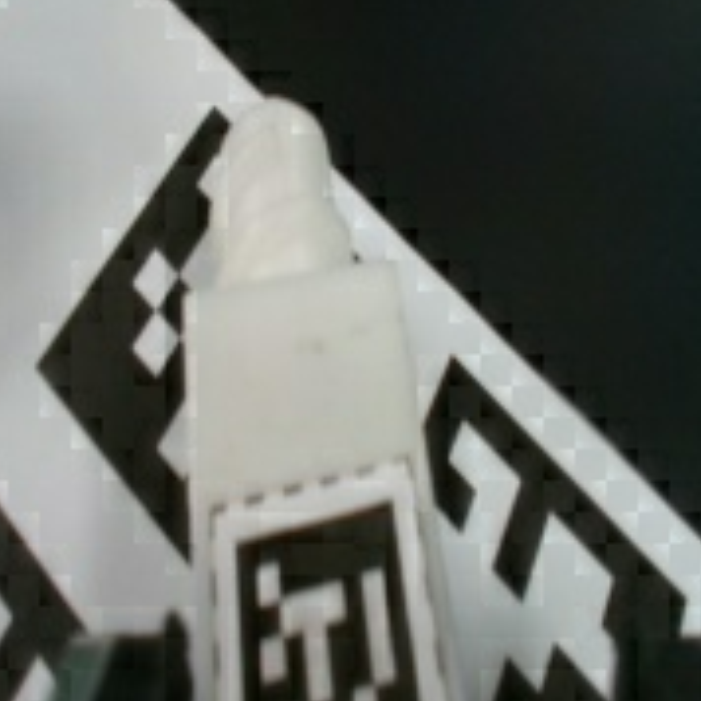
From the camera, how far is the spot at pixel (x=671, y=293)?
135 mm.
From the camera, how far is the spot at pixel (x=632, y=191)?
144 mm.
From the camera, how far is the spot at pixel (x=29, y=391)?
114 mm.
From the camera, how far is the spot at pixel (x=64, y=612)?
102 mm.
